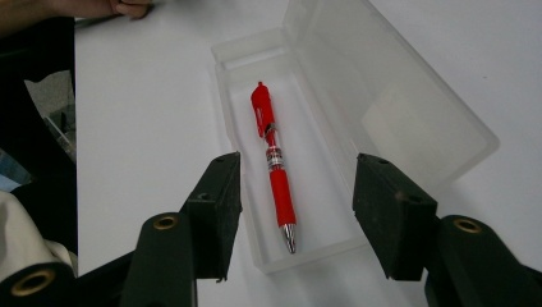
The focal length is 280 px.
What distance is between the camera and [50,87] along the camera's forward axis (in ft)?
5.148

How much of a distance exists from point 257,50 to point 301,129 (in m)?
0.113

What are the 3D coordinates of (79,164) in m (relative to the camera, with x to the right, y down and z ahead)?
(-0.162, 0.009, 0.234)

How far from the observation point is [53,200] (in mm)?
324

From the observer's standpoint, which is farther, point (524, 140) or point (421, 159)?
point (524, 140)

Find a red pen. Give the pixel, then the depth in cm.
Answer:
(275,161), 19.4 cm

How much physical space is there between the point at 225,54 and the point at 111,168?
14.9cm

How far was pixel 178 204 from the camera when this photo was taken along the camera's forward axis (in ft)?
0.653

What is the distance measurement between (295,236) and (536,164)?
160 millimetres

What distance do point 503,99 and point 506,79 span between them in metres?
0.022

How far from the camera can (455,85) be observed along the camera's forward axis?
22.0cm

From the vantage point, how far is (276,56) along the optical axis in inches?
10.40

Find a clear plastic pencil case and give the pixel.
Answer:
(385, 122)

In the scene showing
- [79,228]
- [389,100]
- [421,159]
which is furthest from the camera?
[79,228]

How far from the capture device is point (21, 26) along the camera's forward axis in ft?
1.127

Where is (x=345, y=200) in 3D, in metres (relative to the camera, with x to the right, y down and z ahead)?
(0.050, 0.030, 0.182)

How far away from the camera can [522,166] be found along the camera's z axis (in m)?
0.177

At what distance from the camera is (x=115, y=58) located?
31.6cm

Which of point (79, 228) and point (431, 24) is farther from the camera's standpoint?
point (431, 24)
